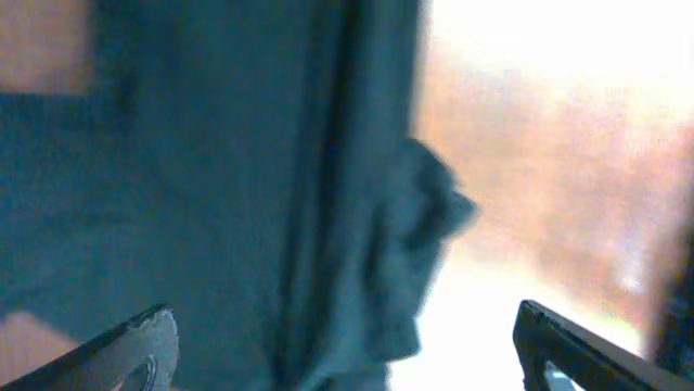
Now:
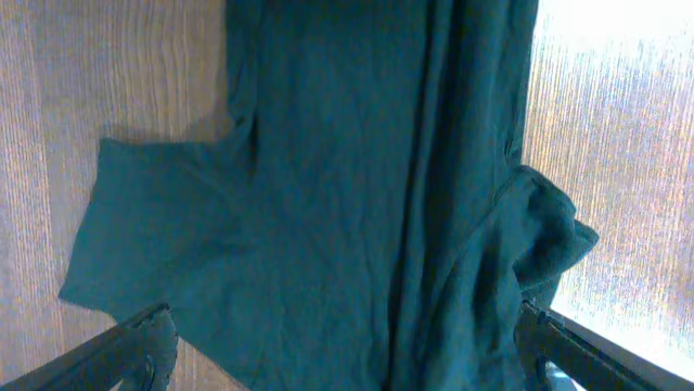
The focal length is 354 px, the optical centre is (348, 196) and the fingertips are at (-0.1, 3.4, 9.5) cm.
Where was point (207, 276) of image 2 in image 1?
[73, 252]
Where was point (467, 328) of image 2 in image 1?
[359, 296]
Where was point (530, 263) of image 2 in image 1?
[416, 233]
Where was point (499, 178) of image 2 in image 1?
[388, 151]
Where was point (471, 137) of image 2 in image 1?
[363, 107]
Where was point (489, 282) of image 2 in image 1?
[378, 252]
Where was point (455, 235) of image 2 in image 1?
[348, 207]
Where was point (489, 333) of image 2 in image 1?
[376, 299]
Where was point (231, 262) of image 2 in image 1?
[102, 235]
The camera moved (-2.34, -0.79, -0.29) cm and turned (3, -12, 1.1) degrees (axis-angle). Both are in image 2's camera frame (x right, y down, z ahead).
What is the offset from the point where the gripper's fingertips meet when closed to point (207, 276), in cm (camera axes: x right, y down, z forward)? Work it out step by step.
Match in image 1: (73, 252)
Lens distortion: small, but there's too little parallax to triangulate reliably
Estimated depth ≈ 25.7 cm
Right of the camera = (x - centre x) · depth / focal length = (207 - 348) · 25.7 / 354 = -10.2 cm
Down from the camera = (y - centre y) · depth / focal length = (276 - 196) · 25.7 / 354 = 5.8 cm
Offset = (right, down, depth) - fingertips = (-10.2, 5.8, 25.7) - (-0.1, 3.4, 9.5) = (-10.1, 2.4, 16.2) cm
Between the fingers? no
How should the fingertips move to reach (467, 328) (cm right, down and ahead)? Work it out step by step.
Match in image 1: (359, 296)
Lens distortion: small, but there's too little parallax to triangulate reliably
Estimated depth ≈ 24.0 cm
Right of the camera ≈ 8.2 cm
Down from the camera ≈ 9.1 cm
Offset = (right, down, depth) - fingertips = (8.2, 9.1, 24.0) - (-0.1, 3.4, 9.5) = (8.3, 5.7, 14.5) cm
Between the fingers? no
